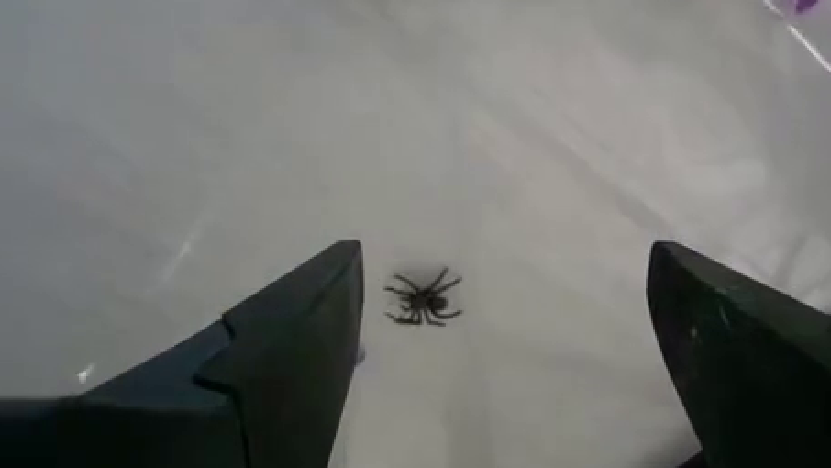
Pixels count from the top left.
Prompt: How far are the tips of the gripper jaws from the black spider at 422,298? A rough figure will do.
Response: 0.15m

